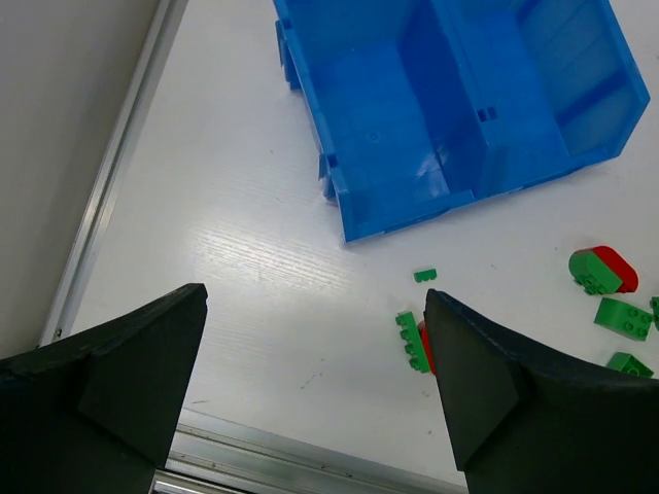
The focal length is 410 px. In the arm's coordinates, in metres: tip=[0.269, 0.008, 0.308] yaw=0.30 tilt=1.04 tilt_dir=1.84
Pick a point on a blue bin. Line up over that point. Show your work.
Blue bin: pixel (447, 105)
Spot straight below the gripper: (309, 307)
Gap right in the picture ≈ 0.134 m
Gap up in the picture ≈ 0.202 m
Picture right, in the arm's axes = (cos(yaw), sin(yaw)) = (cos(0.30), sin(0.30)) = (0.955, 0.296)
Picture up, in the arm's axes = (-sin(yaw), cos(yaw)) = (-0.296, 0.955)
Move = gap right · picture right + gap up · picture up = 0.134 · (0.955, 0.296) + 0.202 · (-0.296, 0.955) = (0.068, 0.233) m
New position = tip + move = (0.269, 0.008) + (0.068, 0.233) = (0.337, 0.241) m
Length of the move = √(0.068² + 0.233²) = 0.243 m
Lined up before moving (within 0.02 m)? 0.243 ≥ 0.02, so no
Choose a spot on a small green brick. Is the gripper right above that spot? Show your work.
Small green brick: pixel (619, 316)
Spot straight below the gripper: (309, 307)
Gap right in the picture ≈ 0.337 m
Gap up in the picture ≈ -0.006 m
Picture right, in the arm's axes = (cos(yaw), sin(yaw)) = (cos(0.30), sin(0.30)) = (0.955, 0.296)
Picture up, in the arm's axes = (-sin(yaw), cos(yaw)) = (-0.296, 0.955)
Move = gap right · picture right + gap up · picture up = 0.337 · (0.955, 0.296) + (-0.006) · (-0.296, 0.955) = (0.324, 0.094) m
New position = tip + move = (0.269, 0.008) + (0.324, 0.094) = (0.593, 0.102) m
Length of the move = √(0.324² + 0.094²) = 0.337 m
Lined up (within 0.02 m)? 0.337 ≥ 0.02, so no
